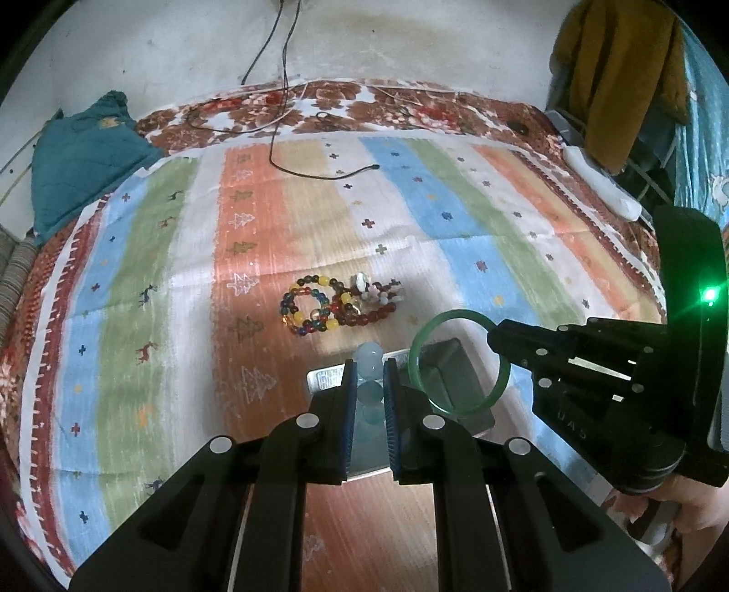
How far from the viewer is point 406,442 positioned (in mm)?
74

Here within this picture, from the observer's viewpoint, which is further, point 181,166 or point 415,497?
point 181,166

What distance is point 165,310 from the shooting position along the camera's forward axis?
0.281 metres

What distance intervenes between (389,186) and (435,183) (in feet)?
0.349

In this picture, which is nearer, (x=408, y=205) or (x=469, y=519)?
(x=469, y=519)

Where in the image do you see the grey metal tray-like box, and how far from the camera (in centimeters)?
[449,378], 26.6 centimeters

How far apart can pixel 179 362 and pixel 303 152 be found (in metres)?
0.478

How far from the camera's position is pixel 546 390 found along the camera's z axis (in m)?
0.105

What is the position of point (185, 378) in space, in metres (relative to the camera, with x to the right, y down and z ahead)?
(-0.195, 0.082, 0.242)

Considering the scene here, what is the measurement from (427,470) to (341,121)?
2.608 ft

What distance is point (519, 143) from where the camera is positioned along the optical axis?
79.5cm

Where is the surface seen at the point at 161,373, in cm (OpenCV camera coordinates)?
(-22.9, 8.0, 24.0)

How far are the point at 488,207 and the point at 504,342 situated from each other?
423mm

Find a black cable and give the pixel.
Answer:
(322, 177)

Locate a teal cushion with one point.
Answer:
(87, 160)

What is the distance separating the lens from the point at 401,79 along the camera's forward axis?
30.82 inches

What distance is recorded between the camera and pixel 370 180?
0.487 metres

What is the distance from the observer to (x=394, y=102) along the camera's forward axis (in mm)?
735

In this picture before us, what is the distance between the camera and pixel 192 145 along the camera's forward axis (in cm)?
52.4

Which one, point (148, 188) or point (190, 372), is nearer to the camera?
point (190, 372)
